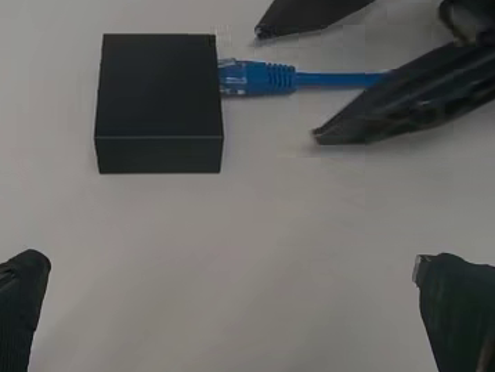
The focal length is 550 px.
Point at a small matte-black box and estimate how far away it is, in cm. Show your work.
Location: (158, 107)
Edge pixels: (97, 104), (220, 104)
Span in pixels = 220 − 97 = 123 px
Physical span ≈ 4.3 cm
Depth = focal length × physical span / span in pixels = 550 × 4.3 / 123 = 19.2 cm
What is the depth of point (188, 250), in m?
0.183
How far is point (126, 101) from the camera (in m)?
0.193
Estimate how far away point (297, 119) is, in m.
0.216
